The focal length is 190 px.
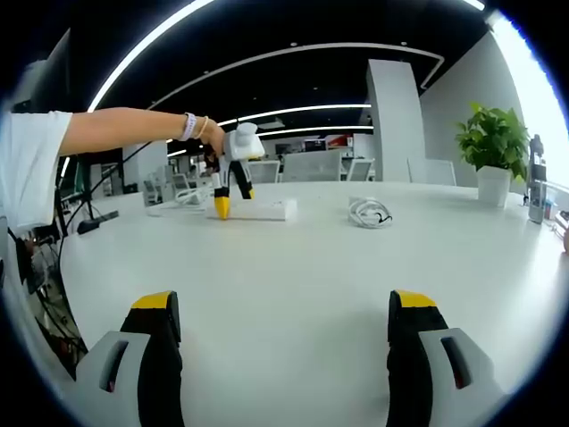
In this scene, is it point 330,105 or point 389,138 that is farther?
point 330,105

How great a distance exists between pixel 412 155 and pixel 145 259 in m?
3.057

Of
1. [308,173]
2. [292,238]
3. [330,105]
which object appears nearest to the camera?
[292,238]

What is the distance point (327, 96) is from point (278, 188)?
3776mm

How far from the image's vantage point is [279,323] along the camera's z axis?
0.110m

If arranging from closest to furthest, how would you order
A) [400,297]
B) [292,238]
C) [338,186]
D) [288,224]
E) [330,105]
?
[400,297] → [292,238] → [288,224] → [338,186] → [330,105]

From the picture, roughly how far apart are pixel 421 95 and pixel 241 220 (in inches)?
152.26

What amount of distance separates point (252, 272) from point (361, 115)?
5235mm

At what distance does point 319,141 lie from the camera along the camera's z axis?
460.4cm

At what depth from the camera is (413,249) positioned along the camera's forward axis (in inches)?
7.66

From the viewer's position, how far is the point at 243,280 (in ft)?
0.541

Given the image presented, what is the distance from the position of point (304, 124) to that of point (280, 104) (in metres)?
0.906

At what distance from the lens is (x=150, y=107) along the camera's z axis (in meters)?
2.931

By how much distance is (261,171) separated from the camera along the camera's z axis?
1975 millimetres

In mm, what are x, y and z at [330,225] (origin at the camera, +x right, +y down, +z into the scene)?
(81, 21, 322)

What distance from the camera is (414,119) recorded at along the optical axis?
2109 mm

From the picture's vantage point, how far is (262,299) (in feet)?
0.447

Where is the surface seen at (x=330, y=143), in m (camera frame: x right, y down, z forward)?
(1.206, -1.820, 4.549)

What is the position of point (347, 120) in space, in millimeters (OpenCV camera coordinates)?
(1643, -2449, 4318)

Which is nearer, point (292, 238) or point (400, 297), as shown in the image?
point (400, 297)

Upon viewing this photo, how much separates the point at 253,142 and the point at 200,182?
120.01 inches

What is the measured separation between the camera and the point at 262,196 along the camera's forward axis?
2.207 ft
